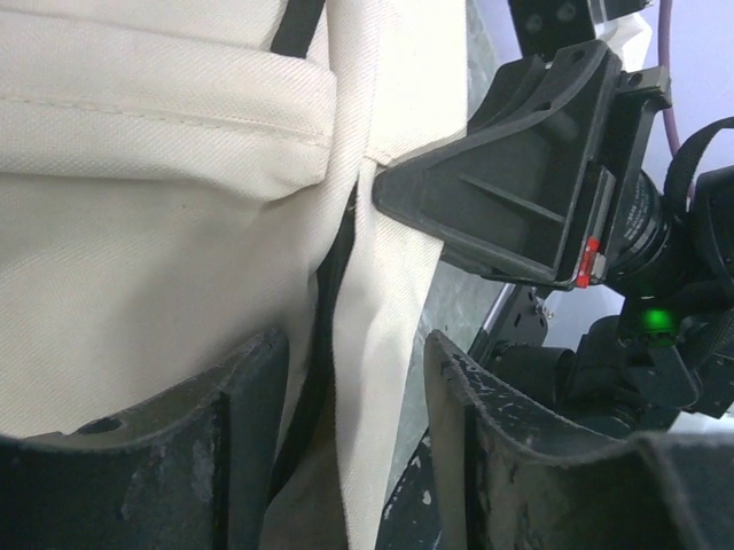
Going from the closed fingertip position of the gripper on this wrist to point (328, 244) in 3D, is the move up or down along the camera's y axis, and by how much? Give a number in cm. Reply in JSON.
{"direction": "up", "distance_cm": 2.8}

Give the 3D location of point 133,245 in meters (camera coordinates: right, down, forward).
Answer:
(-0.067, -0.008, 0.142)

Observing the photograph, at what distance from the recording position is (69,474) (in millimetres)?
49

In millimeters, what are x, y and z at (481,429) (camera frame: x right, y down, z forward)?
(20, 27, 85)

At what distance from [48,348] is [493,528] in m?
0.126

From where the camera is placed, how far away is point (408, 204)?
16.3cm

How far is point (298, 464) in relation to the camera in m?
0.158

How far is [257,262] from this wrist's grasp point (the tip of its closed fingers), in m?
0.037

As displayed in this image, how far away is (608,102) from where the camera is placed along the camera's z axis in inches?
7.83

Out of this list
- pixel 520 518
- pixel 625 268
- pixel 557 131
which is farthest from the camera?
pixel 625 268

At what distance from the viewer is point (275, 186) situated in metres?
0.137

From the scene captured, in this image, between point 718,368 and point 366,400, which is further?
point 718,368

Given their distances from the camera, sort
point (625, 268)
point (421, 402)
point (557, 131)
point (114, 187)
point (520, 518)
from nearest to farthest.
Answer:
point (520, 518)
point (114, 187)
point (557, 131)
point (625, 268)
point (421, 402)

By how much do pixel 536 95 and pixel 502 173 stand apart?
0.139 ft

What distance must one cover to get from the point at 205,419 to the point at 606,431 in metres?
0.320

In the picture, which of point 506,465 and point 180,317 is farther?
point 180,317

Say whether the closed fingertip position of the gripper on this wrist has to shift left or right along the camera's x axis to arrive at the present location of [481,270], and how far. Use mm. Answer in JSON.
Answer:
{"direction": "right", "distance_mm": 53}

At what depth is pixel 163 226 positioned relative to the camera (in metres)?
0.143

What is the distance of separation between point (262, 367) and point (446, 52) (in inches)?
5.10

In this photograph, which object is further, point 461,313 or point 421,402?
point 461,313

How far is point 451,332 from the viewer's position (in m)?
0.401

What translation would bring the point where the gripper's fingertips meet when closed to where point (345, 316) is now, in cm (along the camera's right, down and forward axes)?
(-0.3, -0.5, 0.4)

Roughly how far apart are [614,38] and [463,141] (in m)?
0.116

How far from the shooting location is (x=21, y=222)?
0.422 feet

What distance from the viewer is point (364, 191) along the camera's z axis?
157 mm

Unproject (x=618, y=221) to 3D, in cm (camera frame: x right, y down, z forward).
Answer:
(10.2, -2.2, 19.8)

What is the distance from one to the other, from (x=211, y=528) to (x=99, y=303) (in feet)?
0.260
